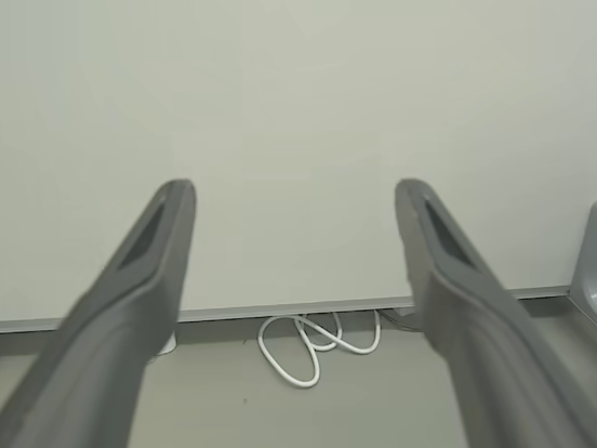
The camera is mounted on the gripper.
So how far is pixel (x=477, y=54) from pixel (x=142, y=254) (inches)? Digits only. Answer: 26.6
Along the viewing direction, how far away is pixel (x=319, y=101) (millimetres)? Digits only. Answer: 680
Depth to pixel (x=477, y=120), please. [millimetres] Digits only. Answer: 719
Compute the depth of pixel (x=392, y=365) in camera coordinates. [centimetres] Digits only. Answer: 84.4
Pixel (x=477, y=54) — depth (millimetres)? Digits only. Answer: 671
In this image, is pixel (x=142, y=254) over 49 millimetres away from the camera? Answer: yes
